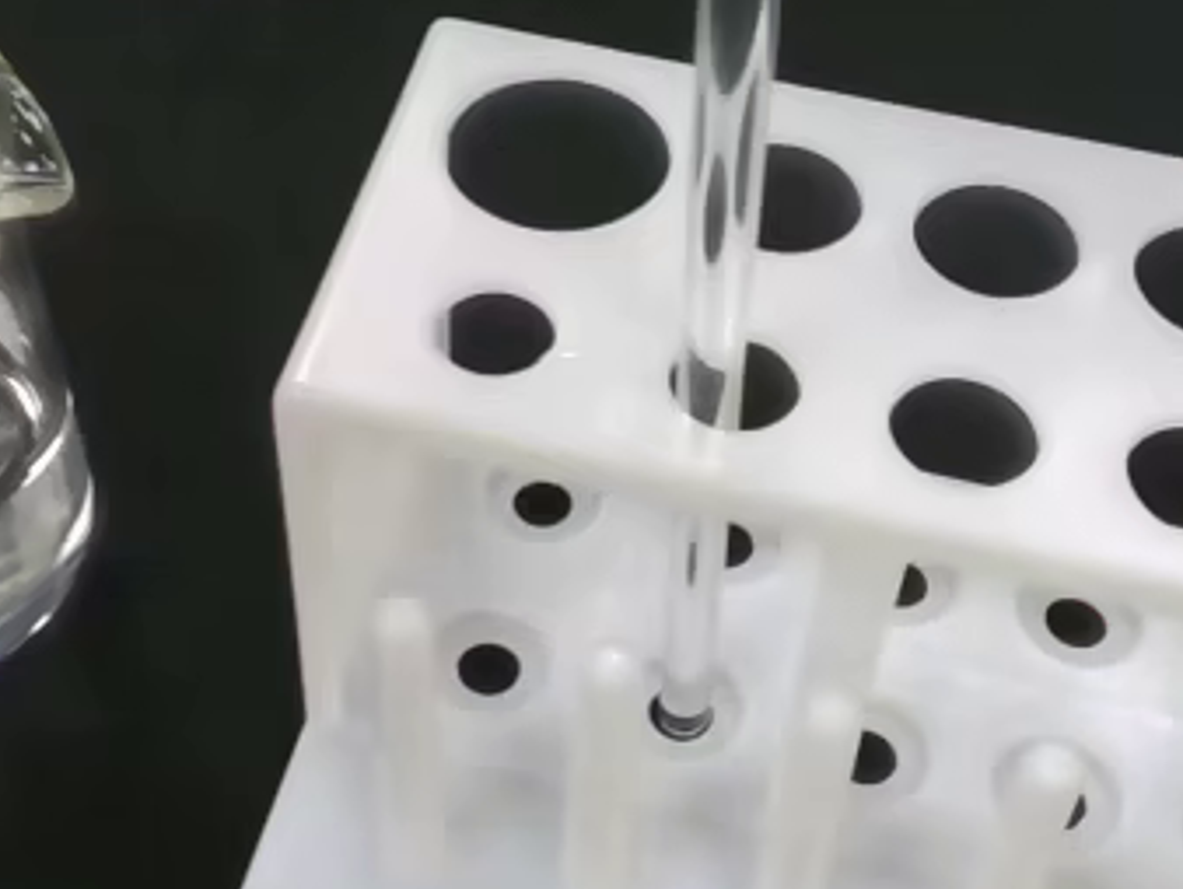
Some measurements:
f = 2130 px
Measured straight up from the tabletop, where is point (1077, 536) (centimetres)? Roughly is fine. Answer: 9 centimeters
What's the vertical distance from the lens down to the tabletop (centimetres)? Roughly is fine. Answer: 29 centimeters
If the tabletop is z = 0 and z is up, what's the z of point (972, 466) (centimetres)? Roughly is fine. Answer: 8 centimeters
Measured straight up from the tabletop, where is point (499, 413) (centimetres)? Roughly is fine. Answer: 9 centimeters
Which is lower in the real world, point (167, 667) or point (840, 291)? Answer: point (167, 667)
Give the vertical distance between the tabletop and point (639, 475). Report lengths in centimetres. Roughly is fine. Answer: 9 centimeters
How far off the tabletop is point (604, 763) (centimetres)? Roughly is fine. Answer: 4 centimeters
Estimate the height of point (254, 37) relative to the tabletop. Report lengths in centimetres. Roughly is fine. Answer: 0 centimeters
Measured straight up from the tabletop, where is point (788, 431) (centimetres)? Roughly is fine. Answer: 9 centimeters
